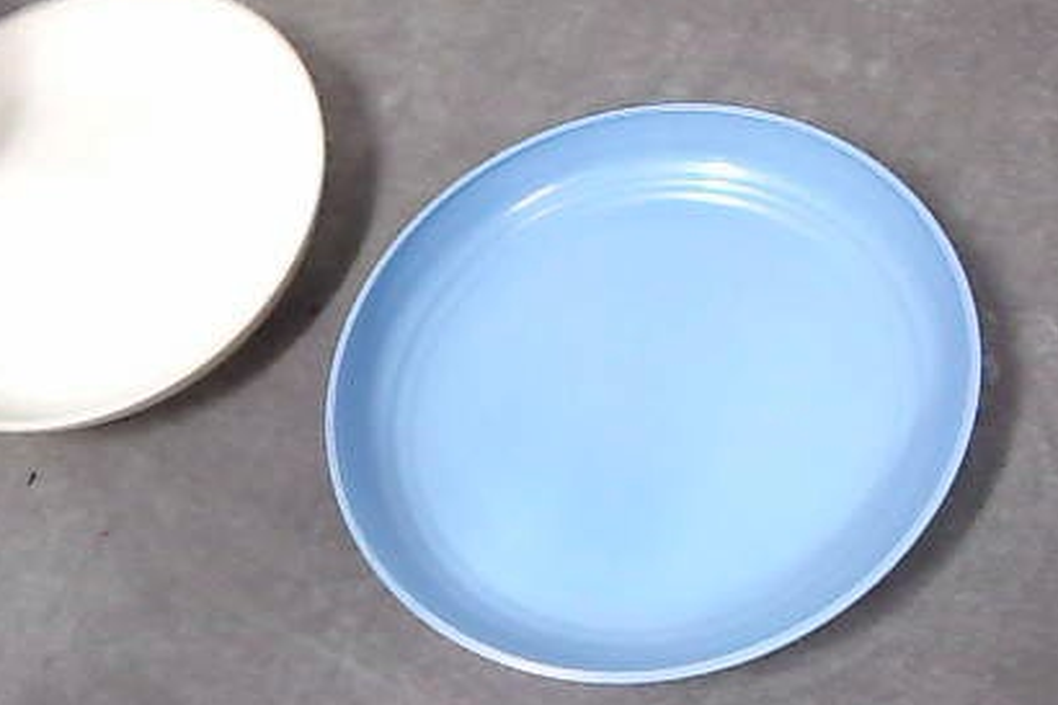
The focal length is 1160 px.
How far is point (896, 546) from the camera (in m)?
0.314
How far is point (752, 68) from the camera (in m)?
0.424
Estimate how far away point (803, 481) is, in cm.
34.7
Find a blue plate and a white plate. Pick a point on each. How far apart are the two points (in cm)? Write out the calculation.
Blue plate: at (654, 398), depth ≈ 37.3 cm
White plate: at (99, 218), depth ≈ 47.3 cm
Gap in the image plane ≈ 22.6 cm
Depth gap = 47.3 − 37.3 = 10.0 cm
Total distance = √(gap in the image plane² + depth gap²) = √(22.6² + 10.0²) = 24.7 cm
